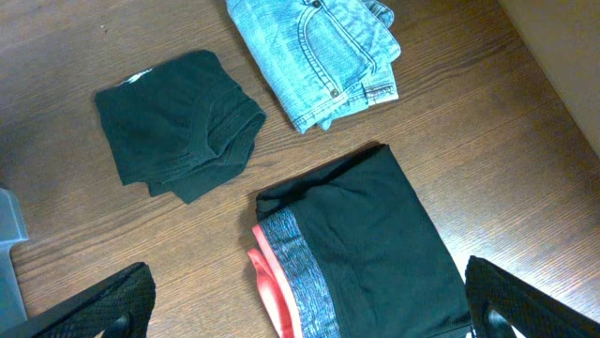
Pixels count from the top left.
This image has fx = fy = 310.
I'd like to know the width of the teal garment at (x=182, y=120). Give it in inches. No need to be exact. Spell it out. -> seven inches
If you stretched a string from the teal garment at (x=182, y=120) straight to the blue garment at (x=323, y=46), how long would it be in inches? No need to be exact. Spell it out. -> seven inches
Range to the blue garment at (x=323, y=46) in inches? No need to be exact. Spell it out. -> fourteen inches
